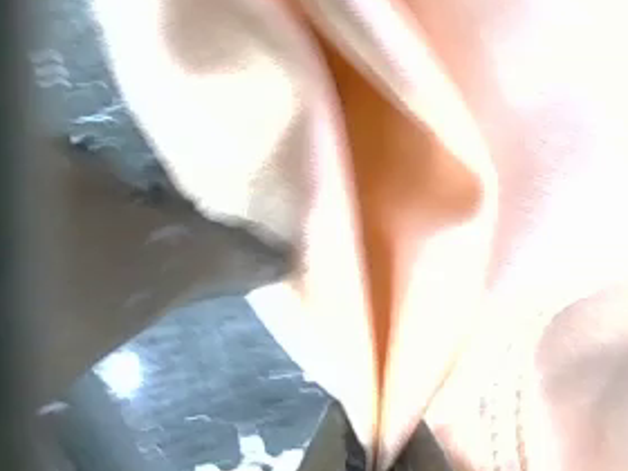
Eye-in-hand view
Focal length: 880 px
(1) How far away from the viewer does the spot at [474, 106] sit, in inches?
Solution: 5.7
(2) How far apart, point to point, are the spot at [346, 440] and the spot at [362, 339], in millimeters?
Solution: 16
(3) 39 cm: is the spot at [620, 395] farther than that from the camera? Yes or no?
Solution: No
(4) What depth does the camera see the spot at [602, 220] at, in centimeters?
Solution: 14.4
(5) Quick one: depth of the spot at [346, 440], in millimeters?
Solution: 113
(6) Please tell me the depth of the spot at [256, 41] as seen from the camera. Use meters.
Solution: 0.120
